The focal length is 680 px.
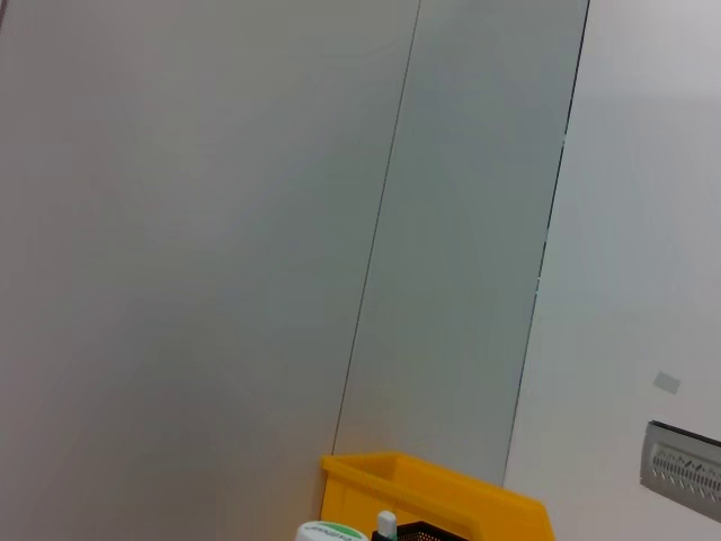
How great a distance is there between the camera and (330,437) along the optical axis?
0.710 m

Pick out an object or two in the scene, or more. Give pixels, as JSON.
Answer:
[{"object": "bottle cap", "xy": [334, 530]}, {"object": "trash can", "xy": [434, 490]}]

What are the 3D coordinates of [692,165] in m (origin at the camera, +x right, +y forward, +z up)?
(0.463, 0.945, 0.148)

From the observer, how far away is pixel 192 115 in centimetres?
53.1

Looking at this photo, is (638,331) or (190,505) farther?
(638,331)

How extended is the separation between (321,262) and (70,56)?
293 mm

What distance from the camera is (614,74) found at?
102.9cm

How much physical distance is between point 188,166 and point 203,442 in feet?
0.757

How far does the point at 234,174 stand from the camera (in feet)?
1.866

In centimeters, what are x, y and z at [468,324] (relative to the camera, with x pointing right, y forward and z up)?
(15.1, 89.7, -6.6)

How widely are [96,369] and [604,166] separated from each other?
0.792 m

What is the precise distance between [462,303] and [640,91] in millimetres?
428

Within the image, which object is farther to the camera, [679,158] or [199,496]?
[679,158]

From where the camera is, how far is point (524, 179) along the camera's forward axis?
964mm

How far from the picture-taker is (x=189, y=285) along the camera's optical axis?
1.799 ft

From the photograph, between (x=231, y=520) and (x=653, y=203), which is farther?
(x=653, y=203)

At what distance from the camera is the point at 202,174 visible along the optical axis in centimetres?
54.4

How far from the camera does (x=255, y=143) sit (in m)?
0.582
